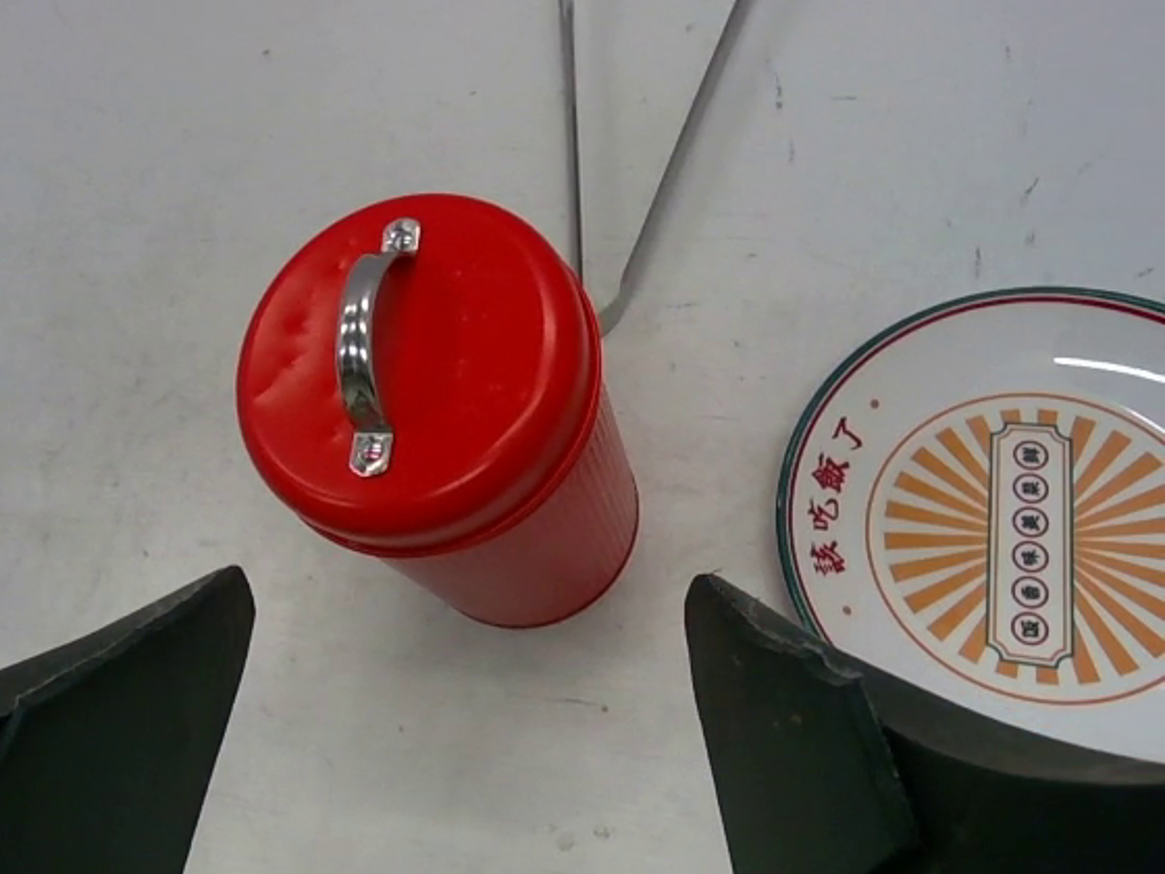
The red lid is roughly 4.0 in across.
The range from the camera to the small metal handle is 8.6 in.
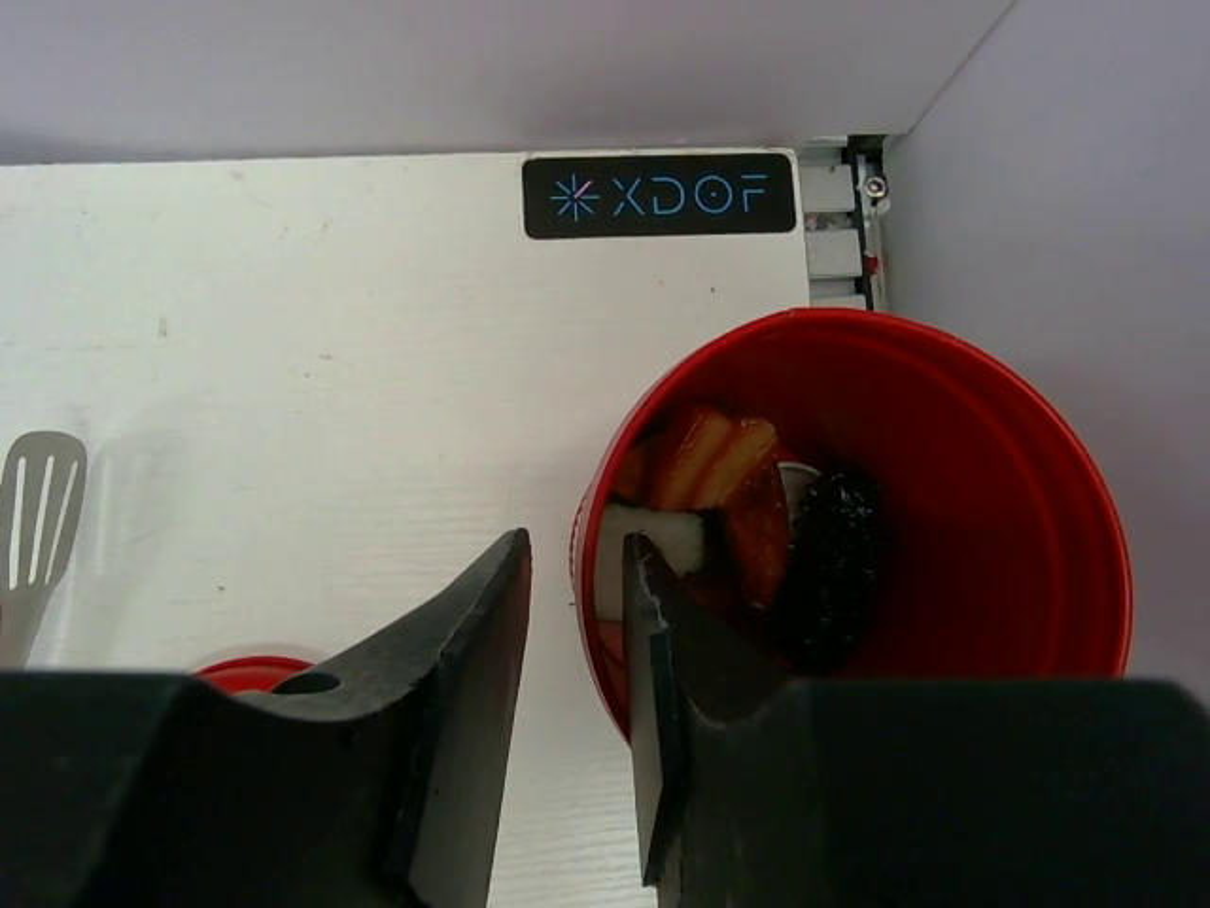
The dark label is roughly 1.3 in across.
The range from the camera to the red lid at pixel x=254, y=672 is 10.6 in.
